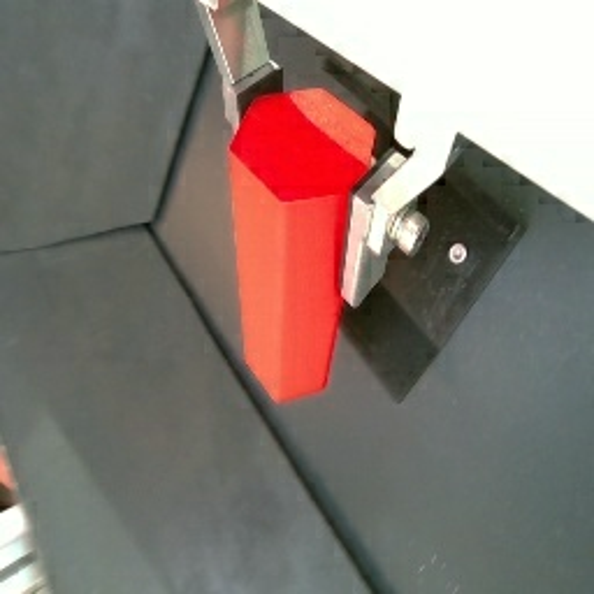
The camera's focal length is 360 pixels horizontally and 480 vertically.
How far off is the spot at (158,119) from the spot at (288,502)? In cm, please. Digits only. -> 30.5
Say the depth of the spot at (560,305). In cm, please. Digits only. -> 20.9
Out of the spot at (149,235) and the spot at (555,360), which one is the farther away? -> spot at (149,235)
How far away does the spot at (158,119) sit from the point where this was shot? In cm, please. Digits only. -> 36.7
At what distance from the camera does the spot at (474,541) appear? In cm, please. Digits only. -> 24.7
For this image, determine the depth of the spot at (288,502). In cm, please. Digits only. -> 31.2
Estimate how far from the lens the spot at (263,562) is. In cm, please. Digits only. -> 29.7
